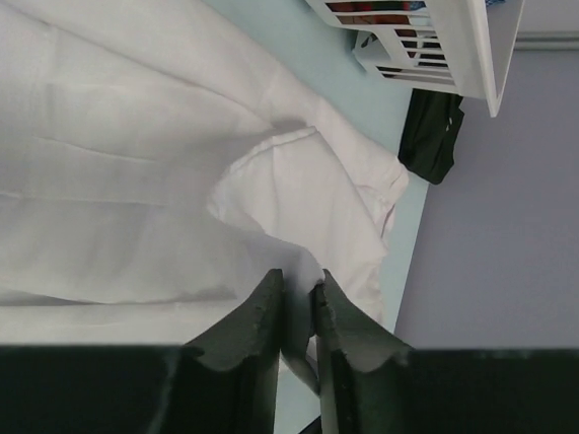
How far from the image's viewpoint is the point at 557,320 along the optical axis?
2.479ft

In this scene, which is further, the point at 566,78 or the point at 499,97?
the point at 566,78

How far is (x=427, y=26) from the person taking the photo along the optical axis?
0.281 metres

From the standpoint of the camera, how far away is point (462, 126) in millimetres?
850

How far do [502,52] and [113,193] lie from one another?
0.398 m

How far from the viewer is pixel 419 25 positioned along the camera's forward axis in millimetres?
284

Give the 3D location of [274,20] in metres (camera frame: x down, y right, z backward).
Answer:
(-0.144, -0.011, -0.294)

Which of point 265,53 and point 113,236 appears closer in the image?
point 113,236

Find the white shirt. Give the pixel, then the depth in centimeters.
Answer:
(127,185), 21.2 centimeters

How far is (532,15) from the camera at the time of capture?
73.0cm

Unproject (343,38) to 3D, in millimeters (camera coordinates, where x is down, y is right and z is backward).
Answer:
(-174, 52, -388)

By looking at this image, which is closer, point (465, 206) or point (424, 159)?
point (424, 159)

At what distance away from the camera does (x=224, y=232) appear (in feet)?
0.948

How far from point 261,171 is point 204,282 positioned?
8.8cm

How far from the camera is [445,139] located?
29.32 inches

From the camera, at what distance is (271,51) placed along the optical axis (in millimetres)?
299

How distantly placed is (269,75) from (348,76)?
0.152 meters

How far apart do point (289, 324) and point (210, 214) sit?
0.519 feet
